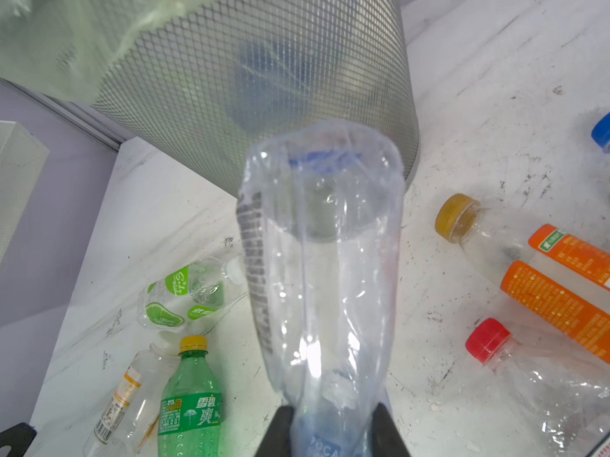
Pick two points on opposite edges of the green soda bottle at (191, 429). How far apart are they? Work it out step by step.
Physical size ≈ 5.9 cm
Edges: (158, 426), (219, 432)
Size in pixels = √((219 - 158)² + (432 - 426)²) = 61 px
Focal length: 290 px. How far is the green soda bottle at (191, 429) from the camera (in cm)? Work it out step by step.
Distance = focal length × physical size / size in pixels = 290 × 5.9 / 61 = 28.0 cm
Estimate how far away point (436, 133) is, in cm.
33.6
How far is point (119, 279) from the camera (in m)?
0.525
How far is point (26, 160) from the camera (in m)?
0.468
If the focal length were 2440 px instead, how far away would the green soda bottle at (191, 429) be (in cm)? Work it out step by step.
Distance = focal length × physical size / size in pixels = 2440 × 5.9 / 61 = 236.0 cm
